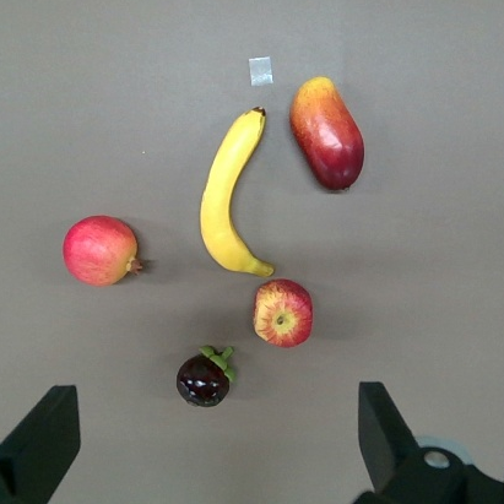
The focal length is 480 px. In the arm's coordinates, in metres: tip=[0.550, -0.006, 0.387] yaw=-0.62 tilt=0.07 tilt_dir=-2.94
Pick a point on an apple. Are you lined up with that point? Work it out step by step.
Apple: pixel (285, 304)
Going straight down, the gripper lands at: (258, 222)
Offset right in the image ≈ 0.030 m
Offset up in the image ≈ -0.078 m
Image right, in the arm's axes = (cos(yaw), sin(yaw)) = (cos(-0.62), sin(-0.62)) = (0.814, -0.581)
Image up, in the arm's axes = (-sin(yaw), cos(yaw)) = (0.581, 0.814)
Move = offset right * image right + offset up * image up = 0.030 * (0.814, -0.581) + (-0.078) * (0.581, 0.814) = (-0.021, -0.081) m
Goal = tip + move = (0.550, -0.006) + (-0.021, -0.081) = (0.529, -0.087) m
Length of the move = sqrt((-0.021)^2 + (-0.081)^2) = 0.084 m
Lined up (within 0.02 m)? 0.084 >= 0.02, so no
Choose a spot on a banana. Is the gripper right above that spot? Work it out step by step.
Banana: pixel (225, 243)
Going straight down, the gripper lands at: (258, 222)
Offset right in the image ≈ -0.035 m
Offset up in the image ≈ -0.018 m
Image right, in the arm's axes = (cos(yaw), sin(yaw)) = (cos(-0.62), sin(-0.62)) = (0.814, -0.581)
Image up, in the arm's axes = (-sin(yaw), cos(yaw)) = (0.581, 0.814)
Move = offset right * image right + offset up * image up = -0.035 * (0.814, -0.581) + (-0.018) * (0.581, 0.814) = (-0.039, 0.006) m
Goal = tip + move = (0.550, -0.006) + (-0.039, 0.006) = (0.511, 0.000) m
Length of the move = sqrt((-0.039)^2 + 0.006^2) = 0.039 m
Lined up (within 0.02 m)? 0.039 >= 0.02, so no
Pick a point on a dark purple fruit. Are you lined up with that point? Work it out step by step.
Dark purple fruit: pixel (205, 375)
Going straight down, the gripper lands at: (258, 222)
Offset right in the image ≈ -0.059 m
Offset up in the image ≈ -0.165 m
Image right, in the arm's axes = (cos(yaw), sin(yaw)) = (cos(-0.62), sin(-0.62)) = (0.814, -0.581)
Image up, in the arm's axes = (-sin(yaw), cos(yaw)) = (0.581, 0.814)
Move = offset right * image right + offset up * image up = -0.059 * (0.814, -0.581) + (-0.165) * (0.581, 0.814) = (-0.144, -0.100) m
Goal = tip + move = (0.550, -0.006) + (-0.144, -0.100) = (0.406, -0.106) m
Length of the move = sqrt((-0.144)^2 + (-0.100)^2) = 0.175 m
Lined up (within 0.02 m)? 0.175 >= 0.02, so no
